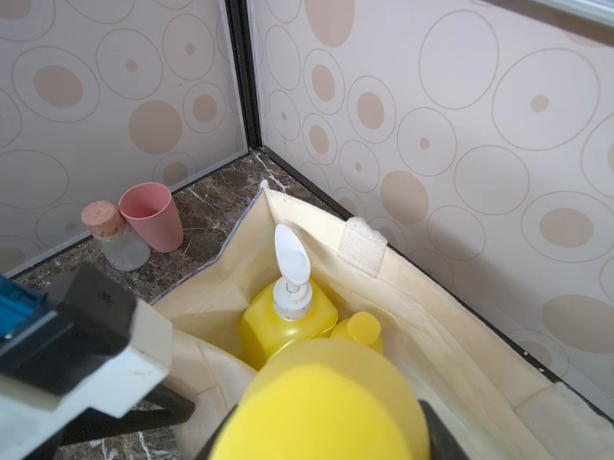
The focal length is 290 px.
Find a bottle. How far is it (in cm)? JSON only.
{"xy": [126, 250], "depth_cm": 48.4}
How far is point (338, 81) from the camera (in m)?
0.509
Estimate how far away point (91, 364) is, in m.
0.099
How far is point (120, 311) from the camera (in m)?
0.107
